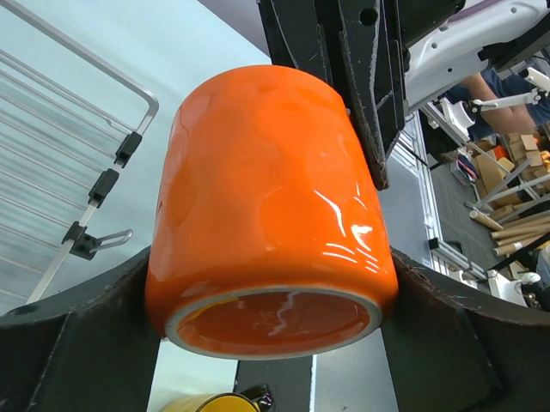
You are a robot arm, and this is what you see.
At full length, the orange mug measures close to 11.2 cm.
The width of the orange mug is 7.2 cm.
The orange mug sits 8.2 cm from the camera.
